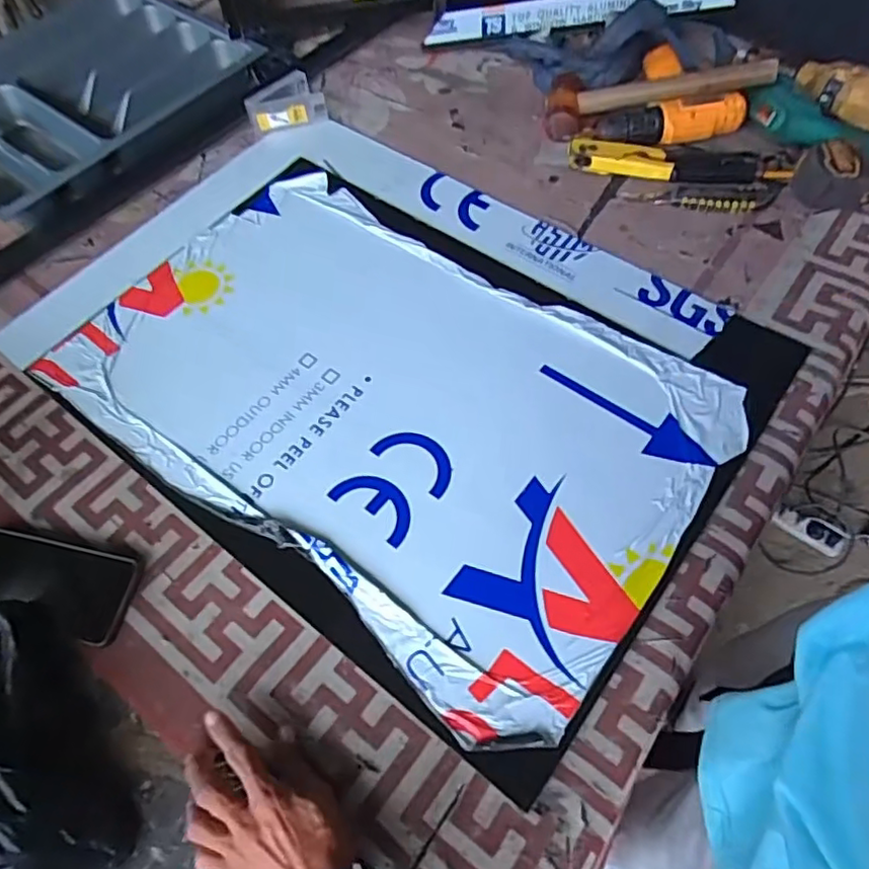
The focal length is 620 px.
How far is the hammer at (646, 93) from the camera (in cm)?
82.4
